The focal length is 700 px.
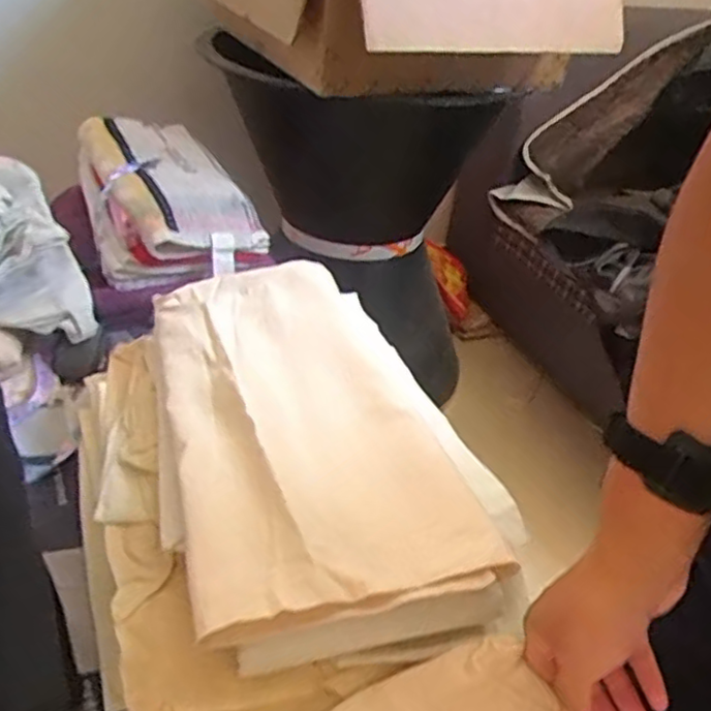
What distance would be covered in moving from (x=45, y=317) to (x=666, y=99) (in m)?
1.387

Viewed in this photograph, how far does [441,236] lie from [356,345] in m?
1.277

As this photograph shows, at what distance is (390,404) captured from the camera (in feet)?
2.036

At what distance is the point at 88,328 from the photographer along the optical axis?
2.491 feet

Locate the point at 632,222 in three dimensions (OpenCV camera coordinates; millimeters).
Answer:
(573, -274, 1440)

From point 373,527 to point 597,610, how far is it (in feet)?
0.546

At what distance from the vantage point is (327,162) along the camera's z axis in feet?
4.504

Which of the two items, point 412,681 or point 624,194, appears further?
point 624,194

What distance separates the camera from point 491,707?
452 millimetres

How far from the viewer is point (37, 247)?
29.12 inches

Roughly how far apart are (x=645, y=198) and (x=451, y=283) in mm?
486

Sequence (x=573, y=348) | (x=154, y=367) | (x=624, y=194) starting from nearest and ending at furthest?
(x=154, y=367) < (x=624, y=194) < (x=573, y=348)

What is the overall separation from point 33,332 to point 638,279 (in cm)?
105.2

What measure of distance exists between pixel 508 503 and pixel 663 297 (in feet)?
0.806

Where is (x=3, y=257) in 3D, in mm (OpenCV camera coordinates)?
(-362, -100, 717)

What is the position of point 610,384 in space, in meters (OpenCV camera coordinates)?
(0.736, 0.085, 2.016)

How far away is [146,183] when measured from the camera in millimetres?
851

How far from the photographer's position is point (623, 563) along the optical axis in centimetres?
37.6

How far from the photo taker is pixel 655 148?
158.1 centimetres

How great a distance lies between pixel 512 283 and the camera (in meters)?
1.904

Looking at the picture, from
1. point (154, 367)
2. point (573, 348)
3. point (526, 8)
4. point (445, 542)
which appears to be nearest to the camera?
point (445, 542)

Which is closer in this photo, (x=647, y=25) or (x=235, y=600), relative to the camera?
(x=235, y=600)

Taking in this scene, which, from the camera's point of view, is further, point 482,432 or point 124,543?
point 482,432
